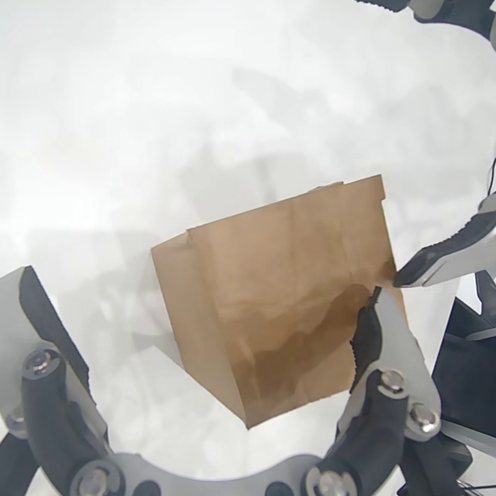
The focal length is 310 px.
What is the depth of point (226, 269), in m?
0.118
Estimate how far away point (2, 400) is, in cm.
7.7
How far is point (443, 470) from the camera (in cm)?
7.3
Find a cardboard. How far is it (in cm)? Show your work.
Position in the image: (265, 292)
Edges: (261, 207), (322, 397)
Size in the image = sqrt((322 - 261)^2 + (397 - 207)^2) = 200 px
True size ≈ 8.3 cm
Distance from the camera = focal length * true size / size in the image = 310 * 8.3 / 200 = 12.9 cm
